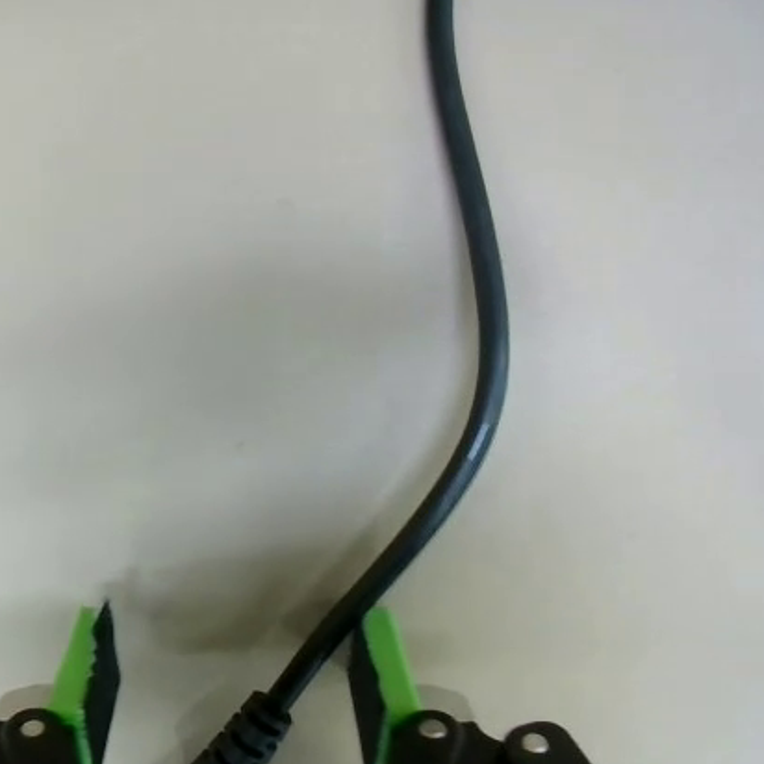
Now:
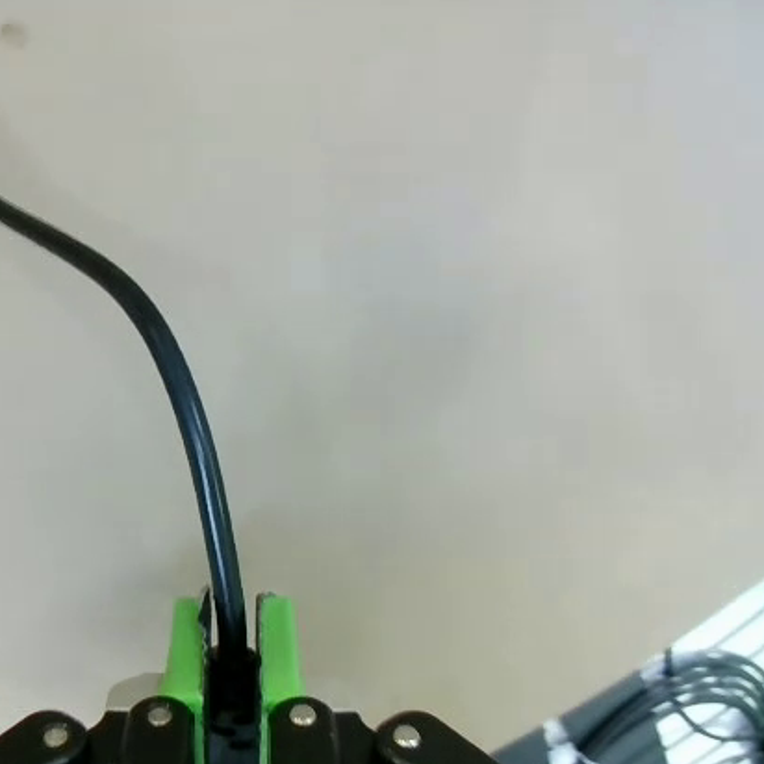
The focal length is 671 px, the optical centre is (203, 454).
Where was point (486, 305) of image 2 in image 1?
out of view
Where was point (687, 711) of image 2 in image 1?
out of view
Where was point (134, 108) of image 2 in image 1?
out of view
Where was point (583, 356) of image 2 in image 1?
out of view
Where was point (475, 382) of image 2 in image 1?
out of view
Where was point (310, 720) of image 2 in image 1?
on the gripper
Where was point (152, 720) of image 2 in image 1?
on the gripper
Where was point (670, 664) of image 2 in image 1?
out of view
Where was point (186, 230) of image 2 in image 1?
out of view
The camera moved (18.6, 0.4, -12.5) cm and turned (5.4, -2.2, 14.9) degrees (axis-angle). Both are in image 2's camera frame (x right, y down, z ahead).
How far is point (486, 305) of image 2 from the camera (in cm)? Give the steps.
Same point in image 1: out of view, so can't triangulate
Depth ≈ 22.0 cm
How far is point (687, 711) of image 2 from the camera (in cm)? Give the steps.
Same point in image 1: out of view, so can't triangulate
Depth ≈ 35.6 cm
